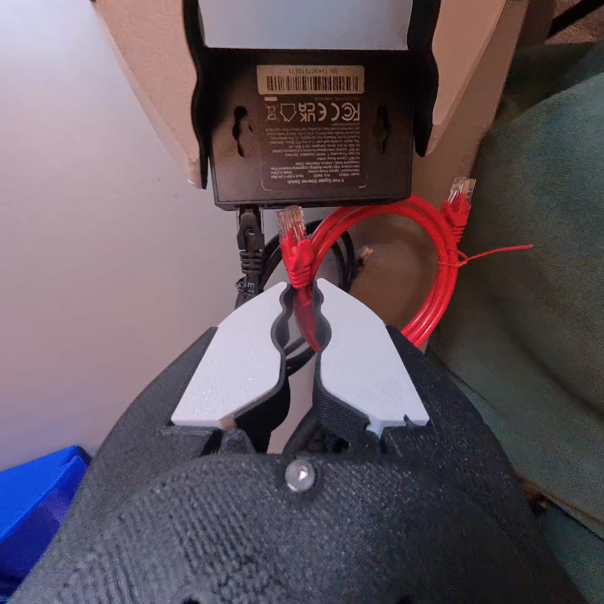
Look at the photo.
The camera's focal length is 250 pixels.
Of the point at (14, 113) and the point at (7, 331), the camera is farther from the point at (7, 331).
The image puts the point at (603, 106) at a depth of 16.4 cm.
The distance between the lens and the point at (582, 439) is 17.9 cm.
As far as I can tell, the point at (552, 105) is 18.8 cm from the camera.
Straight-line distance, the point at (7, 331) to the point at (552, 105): 43.0 cm.
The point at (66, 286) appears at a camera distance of 18.2 cm.
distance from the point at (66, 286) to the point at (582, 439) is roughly 38.4 cm
